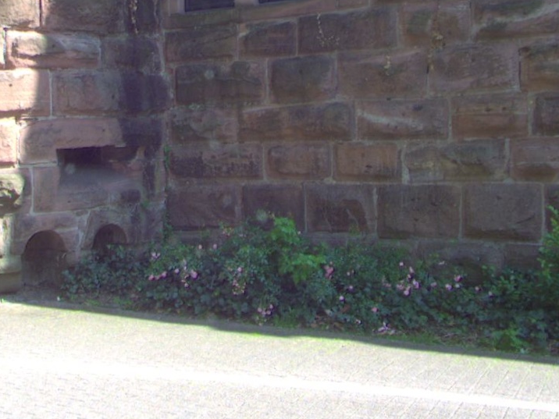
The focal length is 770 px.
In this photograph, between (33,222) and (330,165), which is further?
(330,165)

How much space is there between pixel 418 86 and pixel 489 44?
2.19 feet

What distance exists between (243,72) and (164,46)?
96 centimetres

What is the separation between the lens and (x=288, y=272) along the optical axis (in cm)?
628

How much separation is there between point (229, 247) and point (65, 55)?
2.48 meters

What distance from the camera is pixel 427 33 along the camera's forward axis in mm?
6974

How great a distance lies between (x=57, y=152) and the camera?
6983 mm

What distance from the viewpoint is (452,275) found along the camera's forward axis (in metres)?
6.40

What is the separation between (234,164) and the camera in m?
7.73

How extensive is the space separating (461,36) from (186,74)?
105 inches

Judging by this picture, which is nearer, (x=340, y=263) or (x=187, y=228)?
(x=340, y=263)

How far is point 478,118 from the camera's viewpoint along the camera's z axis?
22.7ft

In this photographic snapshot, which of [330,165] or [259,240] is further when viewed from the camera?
[330,165]

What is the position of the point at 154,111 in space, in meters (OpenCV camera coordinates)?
(-1.30, -0.98, 7.81)

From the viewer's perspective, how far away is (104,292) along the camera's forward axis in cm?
725

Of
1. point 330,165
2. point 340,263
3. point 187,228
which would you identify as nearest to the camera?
point 340,263

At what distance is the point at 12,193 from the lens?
666 centimetres

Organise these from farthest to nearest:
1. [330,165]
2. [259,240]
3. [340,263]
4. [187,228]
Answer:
[187,228], [330,165], [259,240], [340,263]

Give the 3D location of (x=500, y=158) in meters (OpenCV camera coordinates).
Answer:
(1.83, -0.42, 6.88)

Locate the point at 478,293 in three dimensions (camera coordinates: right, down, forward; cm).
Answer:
(164, 68, 693)

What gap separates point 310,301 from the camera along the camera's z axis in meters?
6.43

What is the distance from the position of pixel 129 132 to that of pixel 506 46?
3489 millimetres

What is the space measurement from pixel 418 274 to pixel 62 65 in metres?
3.64
